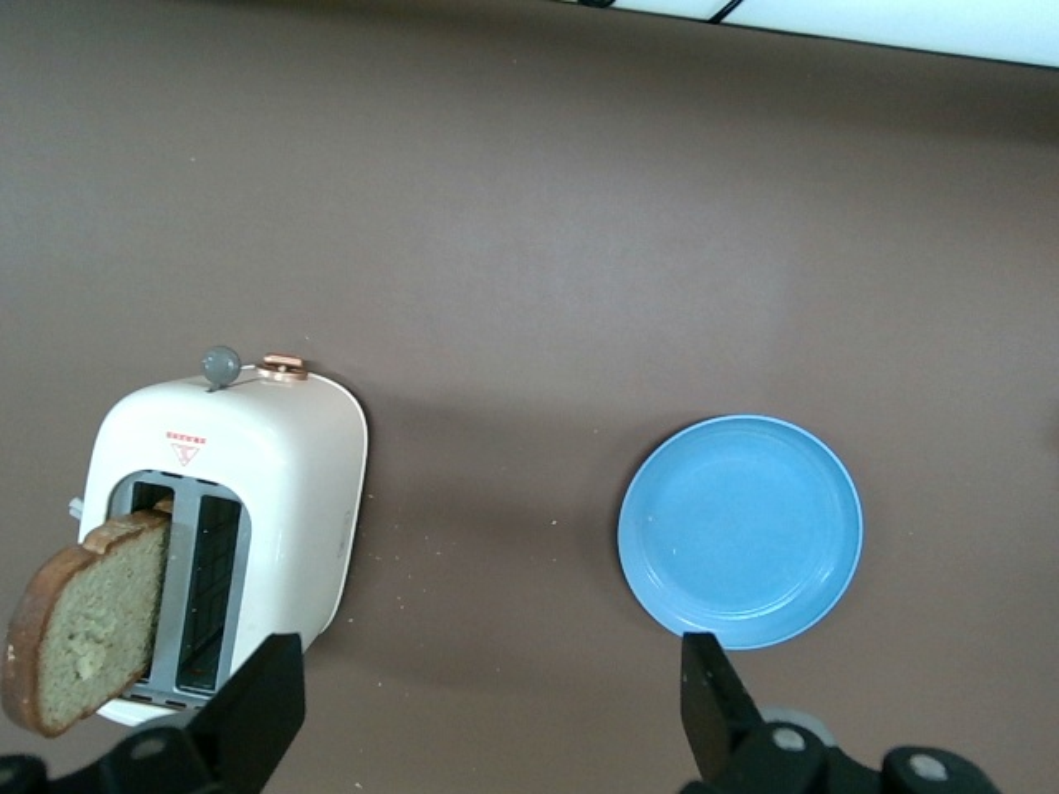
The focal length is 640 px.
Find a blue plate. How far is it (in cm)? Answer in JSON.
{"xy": [740, 525], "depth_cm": 53.7}
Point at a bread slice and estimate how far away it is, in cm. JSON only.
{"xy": [86, 616], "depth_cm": 33.9}
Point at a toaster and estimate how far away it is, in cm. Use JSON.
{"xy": [255, 450], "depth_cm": 37.6}
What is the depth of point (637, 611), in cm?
55.3
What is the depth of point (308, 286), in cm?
52.5
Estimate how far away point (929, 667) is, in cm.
55.5
